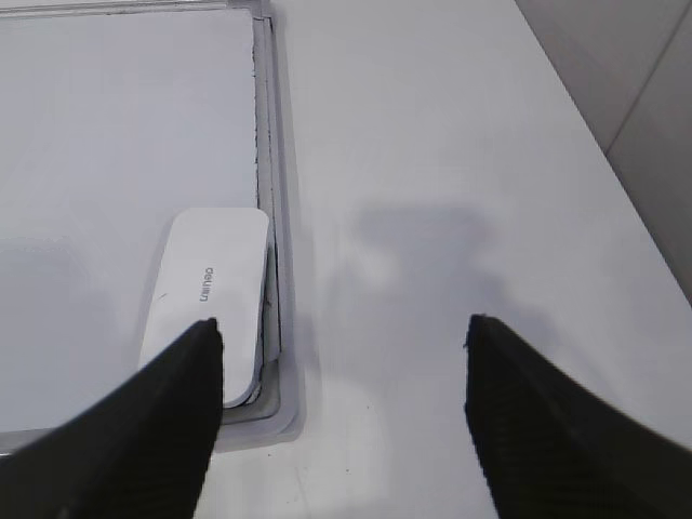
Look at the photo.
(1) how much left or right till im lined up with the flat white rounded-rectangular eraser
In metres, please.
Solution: left by 0.076 m
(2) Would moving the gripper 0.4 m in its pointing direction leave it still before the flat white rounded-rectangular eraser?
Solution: no
